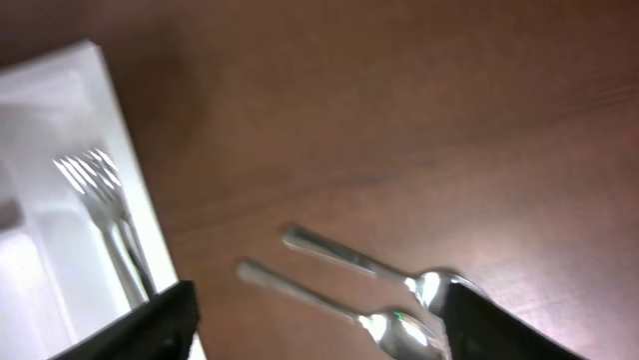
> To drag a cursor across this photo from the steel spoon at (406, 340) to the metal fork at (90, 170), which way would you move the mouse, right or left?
Left.
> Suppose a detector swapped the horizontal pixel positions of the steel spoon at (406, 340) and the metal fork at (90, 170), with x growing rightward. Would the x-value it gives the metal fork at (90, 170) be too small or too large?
Too large.
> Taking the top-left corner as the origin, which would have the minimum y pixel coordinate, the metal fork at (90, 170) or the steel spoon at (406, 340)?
The metal fork.
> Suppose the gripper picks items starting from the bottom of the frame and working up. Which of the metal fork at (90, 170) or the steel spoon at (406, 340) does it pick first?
The steel spoon.
